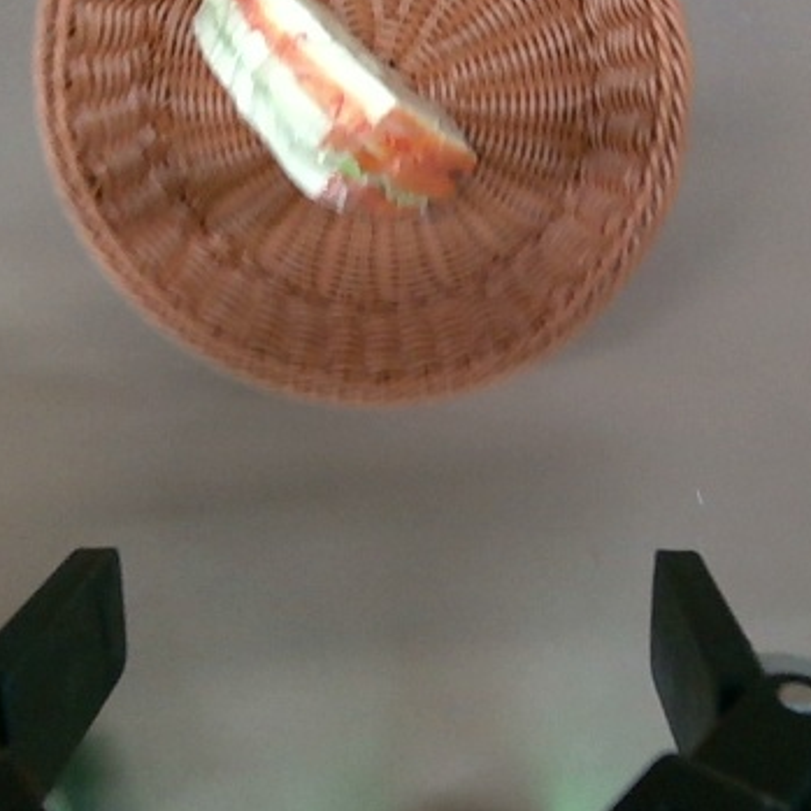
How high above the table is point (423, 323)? Point (423, 323) is 2.8 centimetres above the table.
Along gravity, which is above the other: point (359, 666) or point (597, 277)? Of point (359, 666) and point (597, 277), point (597, 277) is higher.
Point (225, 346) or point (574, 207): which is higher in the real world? The one that's higher is point (225, 346).
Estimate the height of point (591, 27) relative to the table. Relative to the table, the height of point (591, 27) is 1.9 centimetres.
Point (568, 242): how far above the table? Point (568, 242) is 2.9 centimetres above the table.
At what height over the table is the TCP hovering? To bring its tips level with the table, the hand must descend 32.7 centimetres.
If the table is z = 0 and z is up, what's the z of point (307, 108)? Point (307, 108) is 11.7 centimetres above the table.
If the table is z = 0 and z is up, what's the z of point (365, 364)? Point (365, 364) is 4.7 centimetres above the table.
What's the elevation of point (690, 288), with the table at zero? Measured up from the table, point (690, 288) is at 0.0 centimetres.
